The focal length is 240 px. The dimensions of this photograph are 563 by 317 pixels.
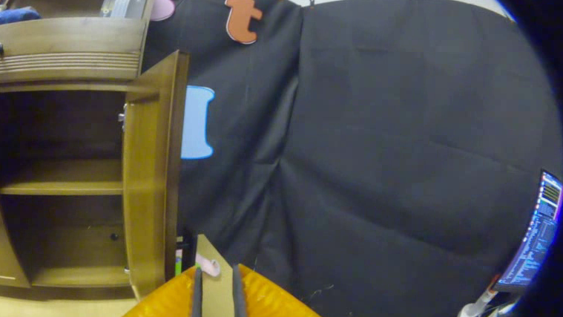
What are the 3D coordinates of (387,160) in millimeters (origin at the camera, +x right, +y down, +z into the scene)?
(234, 3, 488)

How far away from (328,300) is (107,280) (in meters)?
0.51

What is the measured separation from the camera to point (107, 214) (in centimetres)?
49.4

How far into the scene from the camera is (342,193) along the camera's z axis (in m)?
0.54

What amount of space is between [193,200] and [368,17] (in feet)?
2.49

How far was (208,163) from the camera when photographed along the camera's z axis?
554 mm

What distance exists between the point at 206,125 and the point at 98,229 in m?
0.43

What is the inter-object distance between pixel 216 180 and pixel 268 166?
0.16 metres

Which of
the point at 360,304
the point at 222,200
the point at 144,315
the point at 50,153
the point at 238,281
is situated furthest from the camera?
the point at 222,200

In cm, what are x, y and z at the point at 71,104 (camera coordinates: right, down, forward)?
(-44.1, -14.8, 36.0)

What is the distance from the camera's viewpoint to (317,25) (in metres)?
0.69

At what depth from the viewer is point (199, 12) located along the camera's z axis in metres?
0.59

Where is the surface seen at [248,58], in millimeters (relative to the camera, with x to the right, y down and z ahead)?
(-79, -342, 663)

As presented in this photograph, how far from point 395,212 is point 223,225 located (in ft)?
1.38

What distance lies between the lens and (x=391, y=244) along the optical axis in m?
0.44

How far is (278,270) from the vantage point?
0.62 m

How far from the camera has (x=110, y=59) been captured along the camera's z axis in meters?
0.24

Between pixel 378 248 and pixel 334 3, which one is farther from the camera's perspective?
pixel 334 3

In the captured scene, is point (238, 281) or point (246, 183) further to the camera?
point (246, 183)

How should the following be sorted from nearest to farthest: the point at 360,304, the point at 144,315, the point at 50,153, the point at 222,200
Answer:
1. the point at 144,315
2. the point at 50,153
3. the point at 360,304
4. the point at 222,200

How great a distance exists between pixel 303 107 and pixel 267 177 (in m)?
0.24

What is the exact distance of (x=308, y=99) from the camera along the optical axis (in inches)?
25.72
